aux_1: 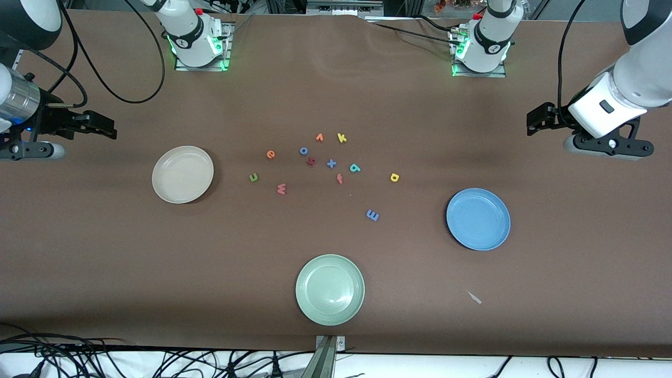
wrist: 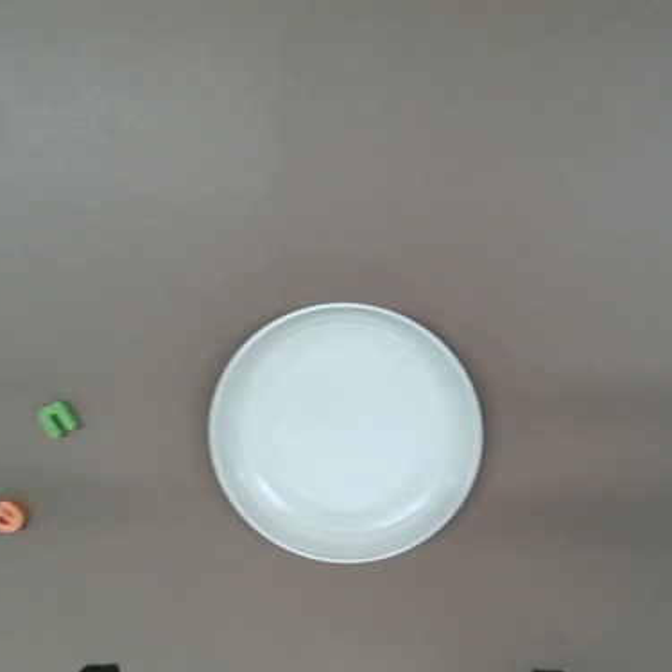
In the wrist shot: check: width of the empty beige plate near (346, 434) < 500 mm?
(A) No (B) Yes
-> (B)
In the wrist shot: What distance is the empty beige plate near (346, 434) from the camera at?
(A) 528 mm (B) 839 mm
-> (A)
